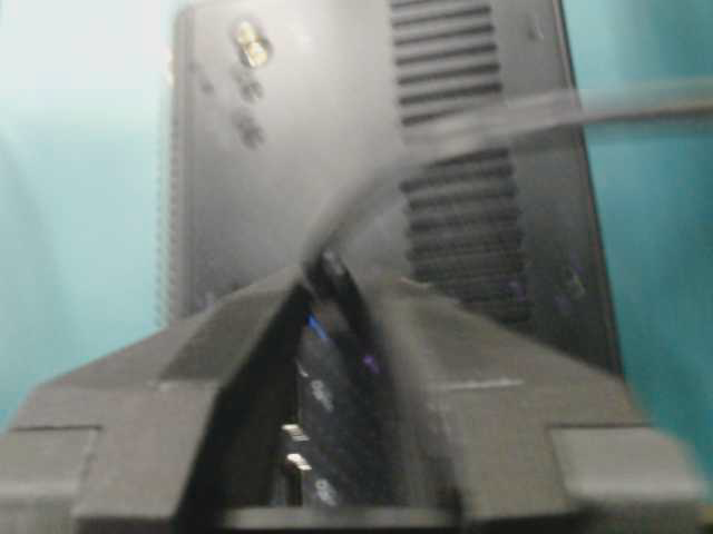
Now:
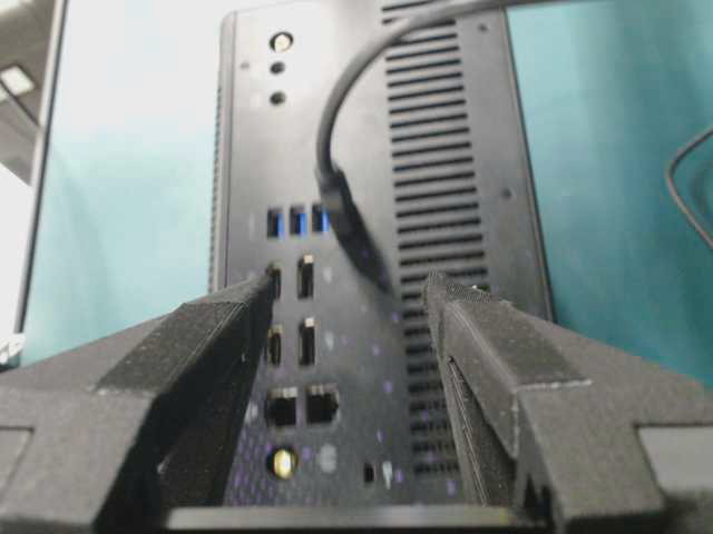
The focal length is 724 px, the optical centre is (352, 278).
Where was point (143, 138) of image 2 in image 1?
[94, 111]
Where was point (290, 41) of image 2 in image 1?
[268, 53]
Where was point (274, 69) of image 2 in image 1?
[247, 92]
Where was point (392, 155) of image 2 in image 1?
[410, 226]
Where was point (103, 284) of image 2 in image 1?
[56, 291]
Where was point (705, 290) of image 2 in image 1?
out of view
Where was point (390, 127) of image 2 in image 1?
[406, 184]
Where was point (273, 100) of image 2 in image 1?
[247, 138]
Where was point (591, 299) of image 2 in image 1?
[623, 315]
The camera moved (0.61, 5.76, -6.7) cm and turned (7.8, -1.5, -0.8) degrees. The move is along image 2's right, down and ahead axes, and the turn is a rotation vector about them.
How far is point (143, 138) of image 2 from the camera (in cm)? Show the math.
Same point in image 1: (94, 111)
Lens distortion: small
Corrected for the turn = (94, 111) rotated by (-7.8, 1.5, 0.8) degrees = (122, 210)
Shift in y = 210 − 138 = 72 px
Pixels from centre = 210 − 278 = -68 px
Depth = (focal length × move down − pixels from centre × move ahead) / shift = (724 × 5.76 − (-68) × (-6.7)) / 72 = (4170.24 − 455.6) / 72 = 3714.64 / 72 = 51.6 cm
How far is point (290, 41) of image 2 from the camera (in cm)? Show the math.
Same point in image 1: (268, 53)
Lens distortion: small
Corrected for the turn = (268, 53) rotated by (-7.8, 1.5, 0.8) degrees = (292, 157)
Shift in y = 157 − 41 = 116 px
Pixels from centre = 157 − 278 = -121 px
Depth = (focal length × move down − pixels from centre × move ahead) / shift = (724 × 5.76 − (-121) × (-6.7)) / 116 = (4170.24 − 810.7) / 116 = 3359.54 / 116 = 29.0 cm
